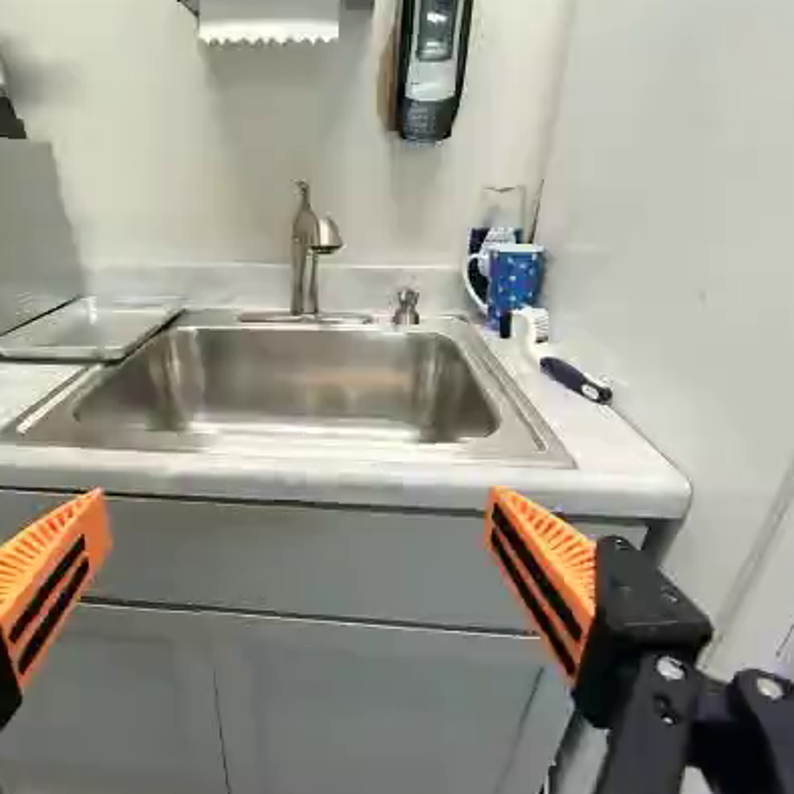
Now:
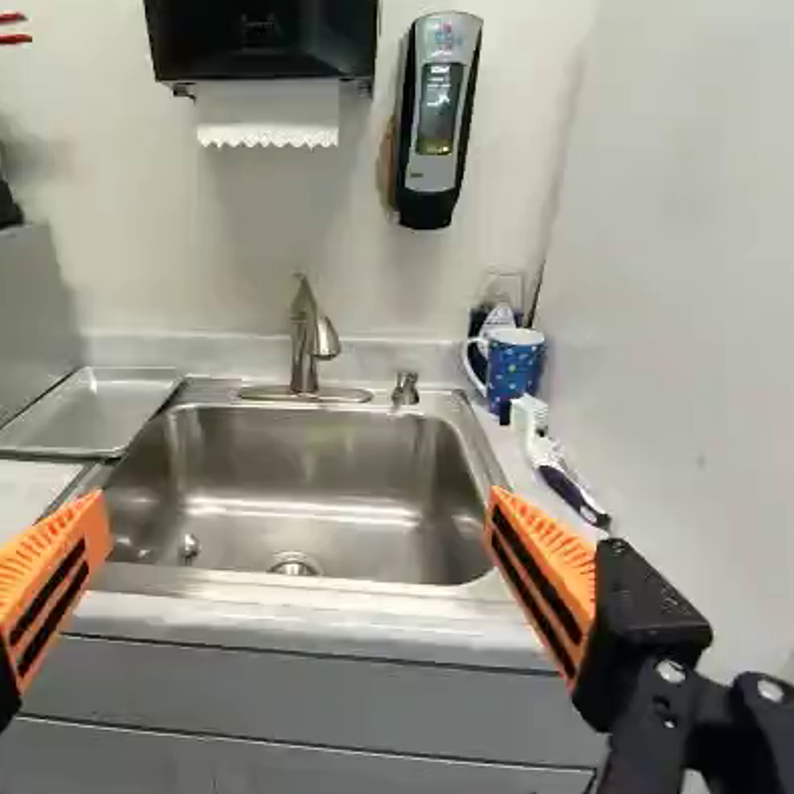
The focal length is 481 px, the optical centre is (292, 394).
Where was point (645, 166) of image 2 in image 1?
[642, 38]
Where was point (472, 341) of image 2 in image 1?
[473, 258]
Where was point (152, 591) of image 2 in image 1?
[151, 450]
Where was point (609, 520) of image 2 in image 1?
[611, 395]
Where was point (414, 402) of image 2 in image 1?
[414, 323]
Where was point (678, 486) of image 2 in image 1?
[681, 328]
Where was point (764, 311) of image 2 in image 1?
[760, 119]
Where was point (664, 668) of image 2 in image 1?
on the gripper
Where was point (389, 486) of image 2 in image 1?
[391, 408]
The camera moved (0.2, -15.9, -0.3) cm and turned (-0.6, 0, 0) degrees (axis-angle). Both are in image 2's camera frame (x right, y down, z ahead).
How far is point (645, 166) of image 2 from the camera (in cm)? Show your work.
Match in image 1: (642, 38)
Lens distortion: too large to triangulate
Estimated depth ≈ 54.3 cm
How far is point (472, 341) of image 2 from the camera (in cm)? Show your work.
Match in image 1: (473, 258)
Lens distortion: small
Without the rotation = (473, 258) rotated by (0.6, 0, 0) degrees = (474, 253)
Shift in y = 253 − 341 = -88 px
Pixels from centre = 253 − 394 = -141 px
Depth = (focal length × move down − pixels from centre × move ahead) / shift = (481 × (-15.9) − (-141) × (-0.3)) / (-88) = (-7647.9 − 42.3) / (-88) = -7690.2 / (-88) = 87.4 cm
